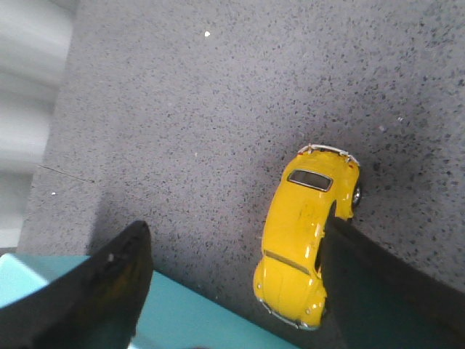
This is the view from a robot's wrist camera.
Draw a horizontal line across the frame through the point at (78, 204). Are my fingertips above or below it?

below

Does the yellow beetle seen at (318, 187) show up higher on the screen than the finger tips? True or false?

true

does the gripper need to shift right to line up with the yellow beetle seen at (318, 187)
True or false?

true

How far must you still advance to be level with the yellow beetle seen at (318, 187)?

8.4 cm

